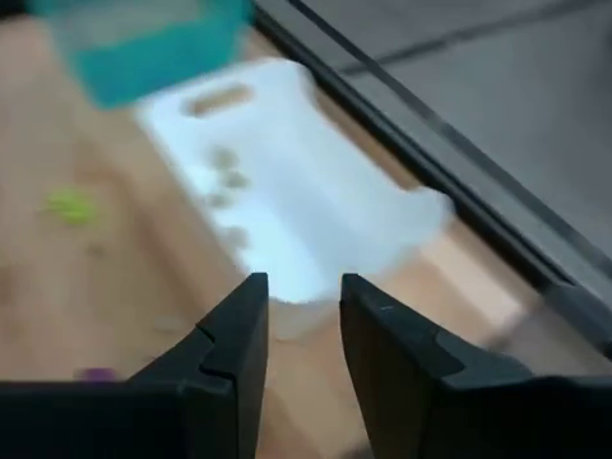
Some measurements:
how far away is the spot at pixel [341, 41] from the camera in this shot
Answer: approx. 2.080 m
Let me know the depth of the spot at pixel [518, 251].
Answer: approx. 0.340 m
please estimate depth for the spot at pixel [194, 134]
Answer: approx. 0.335 m
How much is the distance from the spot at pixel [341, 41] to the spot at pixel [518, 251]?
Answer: approx. 1.987 m
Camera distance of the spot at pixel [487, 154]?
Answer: approx. 1.717 m
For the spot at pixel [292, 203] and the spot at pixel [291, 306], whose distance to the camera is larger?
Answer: the spot at pixel [292, 203]
